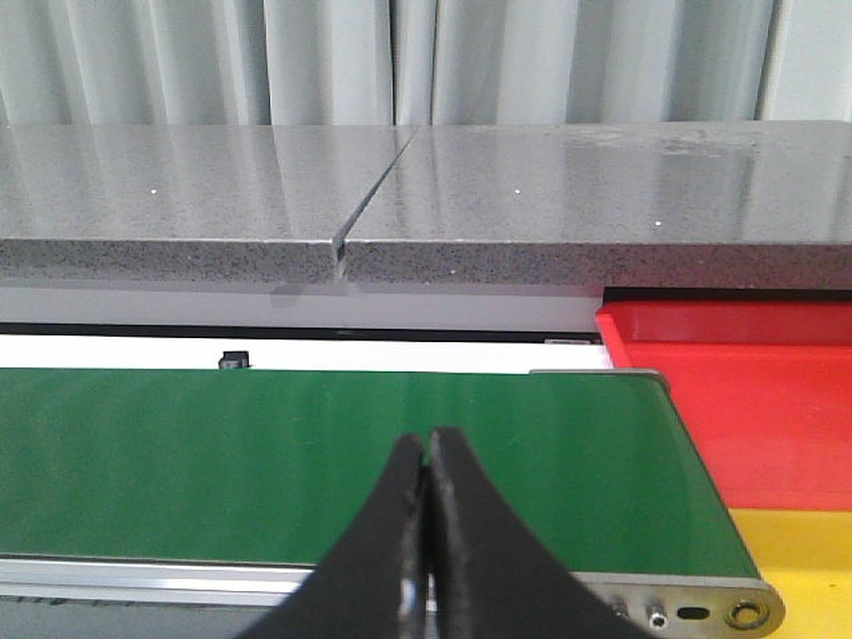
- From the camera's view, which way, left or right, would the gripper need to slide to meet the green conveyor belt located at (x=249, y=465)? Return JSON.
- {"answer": "left"}
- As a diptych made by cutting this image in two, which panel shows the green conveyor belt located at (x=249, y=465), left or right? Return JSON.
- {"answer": "left"}
